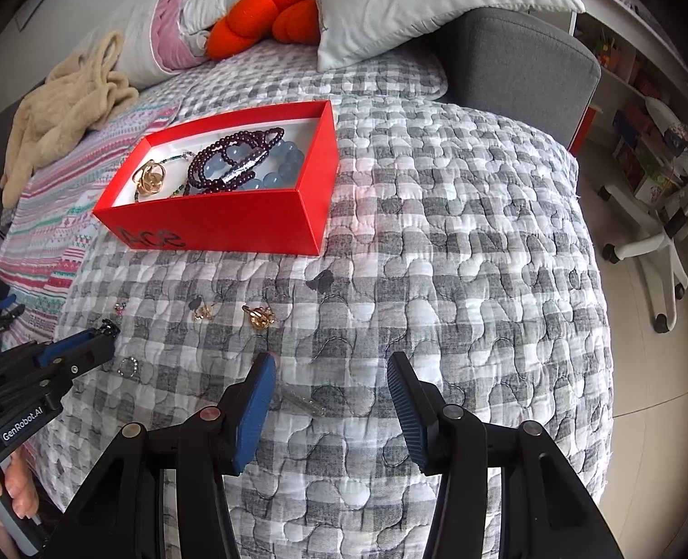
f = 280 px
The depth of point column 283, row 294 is 163 millimeters.
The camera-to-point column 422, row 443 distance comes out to 67 millimeters.
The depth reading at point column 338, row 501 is 104 millimeters.
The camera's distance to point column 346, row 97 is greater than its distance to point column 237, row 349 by 128 millimeters.
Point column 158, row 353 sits 149 millimeters from the camera.
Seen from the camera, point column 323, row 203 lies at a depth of 172 millimeters.
